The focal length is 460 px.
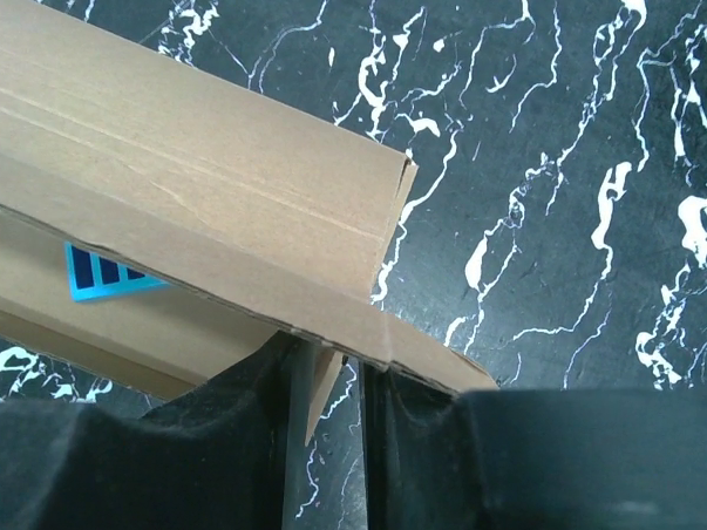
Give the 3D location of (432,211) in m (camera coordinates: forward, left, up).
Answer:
(0.238, -0.040, 0.027)

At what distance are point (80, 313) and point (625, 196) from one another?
0.282 m

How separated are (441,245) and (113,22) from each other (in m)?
0.204

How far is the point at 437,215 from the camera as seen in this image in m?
0.238

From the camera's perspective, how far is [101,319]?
0.208 m

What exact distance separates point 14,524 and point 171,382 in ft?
0.626

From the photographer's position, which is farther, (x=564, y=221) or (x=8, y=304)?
(x=564, y=221)

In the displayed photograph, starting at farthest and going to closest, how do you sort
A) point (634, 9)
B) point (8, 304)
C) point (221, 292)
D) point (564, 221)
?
point (634, 9), point (564, 221), point (8, 304), point (221, 292)

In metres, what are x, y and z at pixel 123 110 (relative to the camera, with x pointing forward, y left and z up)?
(0.147, 0.073, 0.049)

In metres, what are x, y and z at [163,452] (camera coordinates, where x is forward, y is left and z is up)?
(0.046, 0.019, -0.019)

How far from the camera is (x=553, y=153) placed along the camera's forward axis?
249 millimetres

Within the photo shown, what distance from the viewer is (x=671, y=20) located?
0.879 feet

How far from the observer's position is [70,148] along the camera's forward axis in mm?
126

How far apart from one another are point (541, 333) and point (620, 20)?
18.9cm

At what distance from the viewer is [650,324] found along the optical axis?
0.239 m

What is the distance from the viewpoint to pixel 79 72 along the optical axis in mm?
154

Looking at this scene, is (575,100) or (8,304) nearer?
(8,304)

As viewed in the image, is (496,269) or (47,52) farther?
(496,269)

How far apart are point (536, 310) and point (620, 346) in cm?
4.9

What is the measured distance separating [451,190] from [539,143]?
5.7 centimetres

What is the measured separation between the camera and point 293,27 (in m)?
0.246

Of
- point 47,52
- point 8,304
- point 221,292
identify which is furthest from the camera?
point 8,304

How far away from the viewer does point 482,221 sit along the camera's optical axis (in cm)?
24.0
